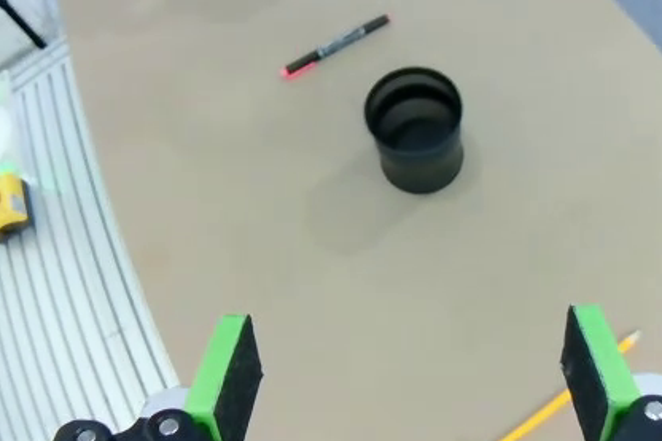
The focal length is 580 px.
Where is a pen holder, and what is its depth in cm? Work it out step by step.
Pixel: (412, 107)
Endpoints: (413, 67), (413, 193)
Span in pixels = 193 − 67 = 126 px
Real span ≈ 11.8 cm
Depth = focal length × real span ÷ span in pixels = 580 × 11.8 ÷ 126 = 54.3 cm
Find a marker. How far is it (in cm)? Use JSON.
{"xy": [342, 42], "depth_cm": 62.5}
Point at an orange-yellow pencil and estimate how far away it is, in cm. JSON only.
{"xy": [537, 417], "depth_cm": 45.8}
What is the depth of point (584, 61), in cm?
59.0
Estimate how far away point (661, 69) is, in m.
0.577
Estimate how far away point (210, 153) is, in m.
0.596
